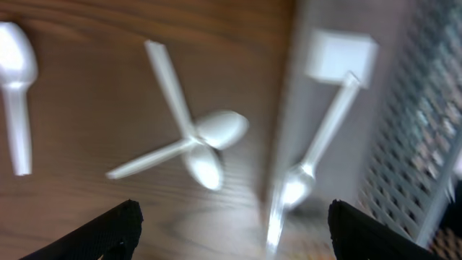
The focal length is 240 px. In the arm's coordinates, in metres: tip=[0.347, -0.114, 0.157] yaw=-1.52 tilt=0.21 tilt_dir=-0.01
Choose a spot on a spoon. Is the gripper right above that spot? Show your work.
Spoon: pixel (18, 64)
Going straight down, the gripper lands at: (230, 123)
Offset right in the picture ≈ -0.212 m
Offset up in the picture ≈ 0.059 m
Picture right, in the arm's axes = (cos(yaw), sin(yaw)) = (cos(-1.52), sin(-1.52)) = (0.051, -0.999)
Picture up, in the arm's axes = (-sin(yaw), cos(yaw)) = (0.999, 0.051)
Move = offset right × picture right + offset up × picture up = -0.212 × (0.051, -0.999) + 0.059 × (0.999, 0.051) = (0.048, 0.215) m
Target = tip + move = (0.347, -0.114) + (0.048, 0.215) = (0.395, 0.101) m
Distance to move = √(0.048² + 0.215²) = 0.220 m
Lined up (within 0.02 m)? 0.220 ≥ 0.02, so no
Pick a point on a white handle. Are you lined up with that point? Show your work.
White handle: pixel (15, 100)
Going straight down, the gripper lands at: (230, 123)
Offset right in the picture ≈ -0.234 m
Offset up in the picture ≈ 0.022 m
Picture right, in the arm's axes = (cos(yaw), sin(yaw)) = (cos(-1.52), sin(-1.52)) = (0.051, -0.999)
Picture up, in the arm's axes = (-sin(yaw), cos(yaw)) = (0.999, 0.051)
Move = offset right × picture right + offset up × picture up = -0.234 × (0.051, -0.999) + 0.022 × (0.999, 0.051) = (0.010, 0.235) m
Target = tip + move = (0.347, -0.114) + (0.010, 0.235) = (0.357, 0.121) m
Distance to move = √(0.010² + 0.235²) = 0.235 m
Lined up (within 0.02 m)? 0.235 ≥ 0.02, so no
